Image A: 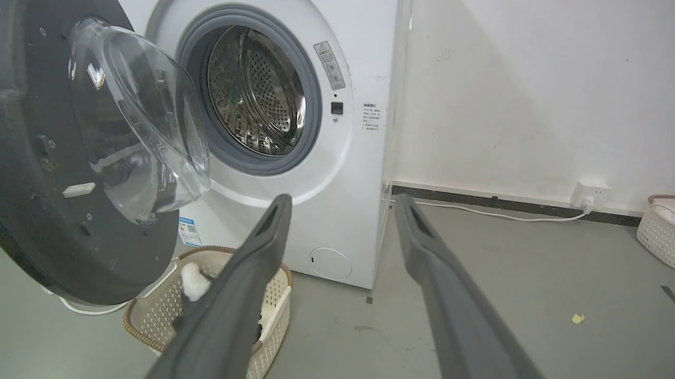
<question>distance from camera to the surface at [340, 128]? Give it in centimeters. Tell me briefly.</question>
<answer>Roughly 50.0 centimetres from the viewpoint.</answer>
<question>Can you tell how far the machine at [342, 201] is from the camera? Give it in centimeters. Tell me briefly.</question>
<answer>The camera is 55.3 centimetres from the machine at [342, 201].</answer>
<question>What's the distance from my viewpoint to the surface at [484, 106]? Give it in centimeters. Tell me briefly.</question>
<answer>About 86.5 centimetres from the camera.</answer>
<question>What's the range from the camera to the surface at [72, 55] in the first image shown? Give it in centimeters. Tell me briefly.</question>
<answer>Its depth is about 26.1 centimetres.</answer>
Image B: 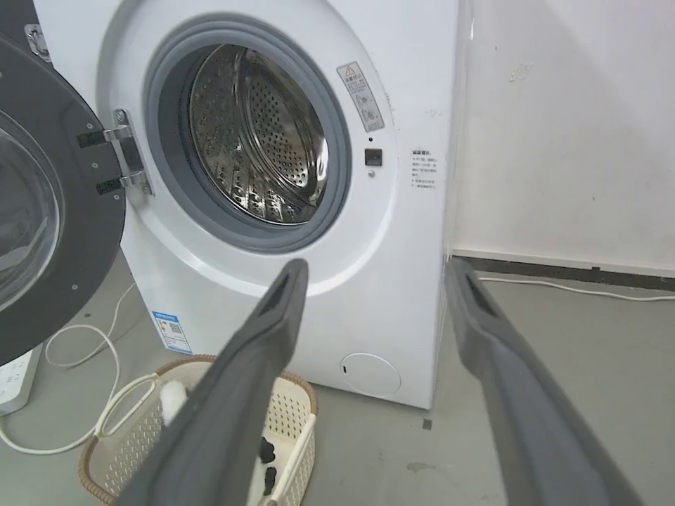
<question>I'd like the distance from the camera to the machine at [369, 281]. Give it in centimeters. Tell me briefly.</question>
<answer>51.7 centimetres.</answer>
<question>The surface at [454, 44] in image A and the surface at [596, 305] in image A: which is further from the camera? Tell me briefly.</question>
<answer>My answer is the surface at [454, 44] in image A.</answer>
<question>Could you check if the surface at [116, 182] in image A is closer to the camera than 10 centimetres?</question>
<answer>No</answer>
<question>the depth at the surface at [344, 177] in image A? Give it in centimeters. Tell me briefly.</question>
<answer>Around 52.5 centimetres.</answer>
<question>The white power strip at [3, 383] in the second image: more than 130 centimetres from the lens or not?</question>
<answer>No</answer>
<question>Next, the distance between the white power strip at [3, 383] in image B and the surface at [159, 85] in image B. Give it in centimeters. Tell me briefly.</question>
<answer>Just about 76.9 centimetres.</answer>
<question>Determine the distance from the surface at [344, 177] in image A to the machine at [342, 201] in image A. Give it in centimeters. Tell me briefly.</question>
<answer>It's about 5.8 centimetres.</answer>
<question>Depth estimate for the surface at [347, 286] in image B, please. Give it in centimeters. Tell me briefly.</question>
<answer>It's about 53.7 centimetres away.</answer>
